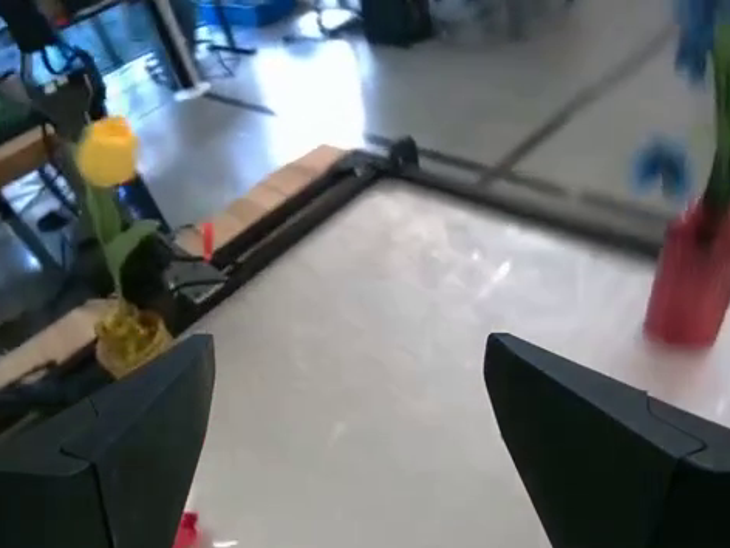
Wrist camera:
1. Which way must the camera pan, left or right, for the bloom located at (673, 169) to arrive at the middle of the frame?
Right.
2. Would a rightward sideways sweep of the gripper, in the camera's view, be the direction that could clip the bloom?
Yes.
